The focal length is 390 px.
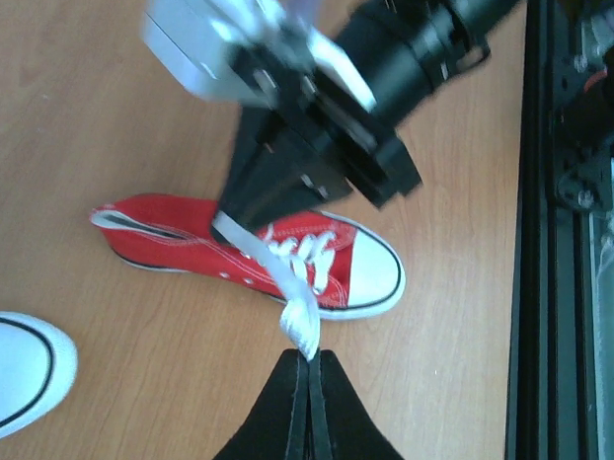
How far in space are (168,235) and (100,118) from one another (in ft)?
0.543

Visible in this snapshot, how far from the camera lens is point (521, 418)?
1.130ft

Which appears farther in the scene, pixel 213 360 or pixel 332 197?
pixel 213 360

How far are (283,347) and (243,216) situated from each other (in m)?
0.171

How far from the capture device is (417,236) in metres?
0.381

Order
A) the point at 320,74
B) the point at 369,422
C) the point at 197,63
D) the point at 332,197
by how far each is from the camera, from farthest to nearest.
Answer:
the point at 332,197 → the point at 320,74 → the point at 197,63 → the point at 369,422

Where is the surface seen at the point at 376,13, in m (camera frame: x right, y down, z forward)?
(0.032, -0.099, 0.176)

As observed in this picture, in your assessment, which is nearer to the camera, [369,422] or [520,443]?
[369,422]

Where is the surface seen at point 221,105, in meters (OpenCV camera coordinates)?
(-0.087, -0.127, 0.393)

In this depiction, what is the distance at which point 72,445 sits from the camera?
0.287 metres

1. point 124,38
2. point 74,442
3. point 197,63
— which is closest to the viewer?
point 197,63

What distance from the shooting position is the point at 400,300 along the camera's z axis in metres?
0.359

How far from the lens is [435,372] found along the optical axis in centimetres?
34.3

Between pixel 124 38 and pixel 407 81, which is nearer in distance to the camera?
pixel 407 81

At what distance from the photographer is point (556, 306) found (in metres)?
0.378

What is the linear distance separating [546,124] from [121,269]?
18.66 inches

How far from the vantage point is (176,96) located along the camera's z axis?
1.276 ft

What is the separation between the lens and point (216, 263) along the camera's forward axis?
0.292 metres

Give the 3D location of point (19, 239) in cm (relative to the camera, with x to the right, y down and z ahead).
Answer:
(-24.6, 0.8, 32.6)

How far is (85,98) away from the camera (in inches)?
14.72

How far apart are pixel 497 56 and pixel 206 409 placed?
0.501m

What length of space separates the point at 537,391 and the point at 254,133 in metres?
0.345

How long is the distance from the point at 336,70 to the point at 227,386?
26.3 centimetres
